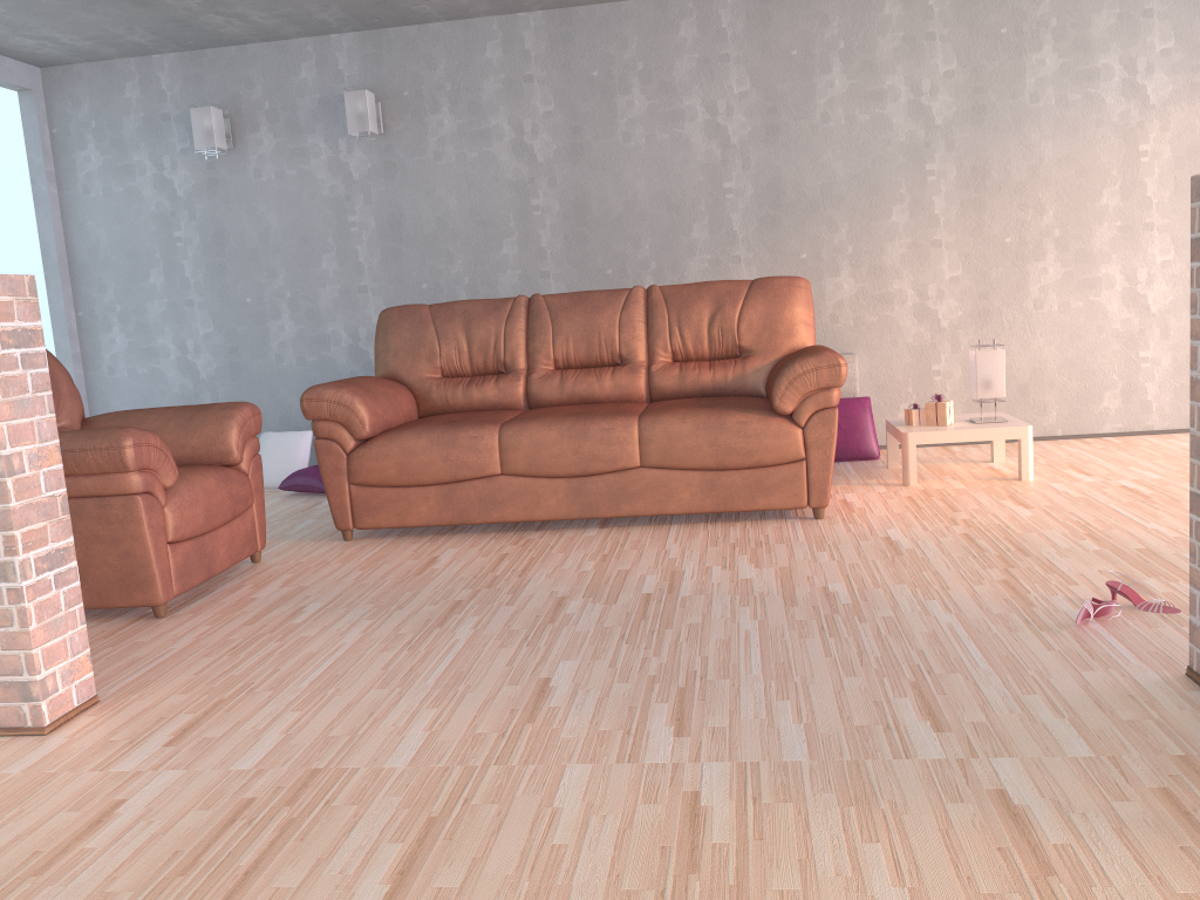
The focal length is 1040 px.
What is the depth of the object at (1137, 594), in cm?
272.3
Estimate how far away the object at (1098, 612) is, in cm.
263.6
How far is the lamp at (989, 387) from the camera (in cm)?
468.8
